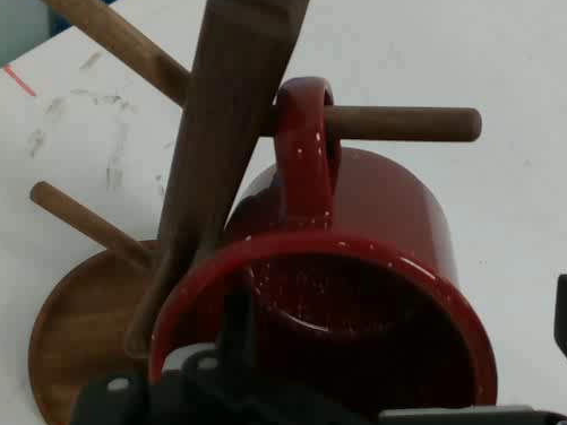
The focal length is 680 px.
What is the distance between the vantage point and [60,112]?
0.488m

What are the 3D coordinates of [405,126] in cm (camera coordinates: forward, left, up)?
(18.7, -3.3, 2.4)

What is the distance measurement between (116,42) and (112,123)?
12.61 inches

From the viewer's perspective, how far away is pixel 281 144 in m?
0.190

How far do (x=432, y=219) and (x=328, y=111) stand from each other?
0.162 ft

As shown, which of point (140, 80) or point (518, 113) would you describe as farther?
point (518, 113)

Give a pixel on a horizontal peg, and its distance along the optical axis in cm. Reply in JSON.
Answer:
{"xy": [401, 122], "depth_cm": 18.7}

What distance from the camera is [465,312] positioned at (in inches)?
6.98

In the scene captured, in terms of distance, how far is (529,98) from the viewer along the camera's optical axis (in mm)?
628

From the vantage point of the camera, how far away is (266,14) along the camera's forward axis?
0.523 ft

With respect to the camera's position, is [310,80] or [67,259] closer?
[310,80]

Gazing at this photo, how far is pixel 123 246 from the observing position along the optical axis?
29.6 centimetres

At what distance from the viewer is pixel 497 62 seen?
0.639 meters

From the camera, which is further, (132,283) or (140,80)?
(140,80)

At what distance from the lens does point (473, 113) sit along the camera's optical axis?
184mm

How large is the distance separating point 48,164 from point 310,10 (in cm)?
27.2

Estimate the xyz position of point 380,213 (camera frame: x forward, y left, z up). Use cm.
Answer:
(19.6, -2.8, 0.0)

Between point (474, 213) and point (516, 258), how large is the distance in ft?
0.156
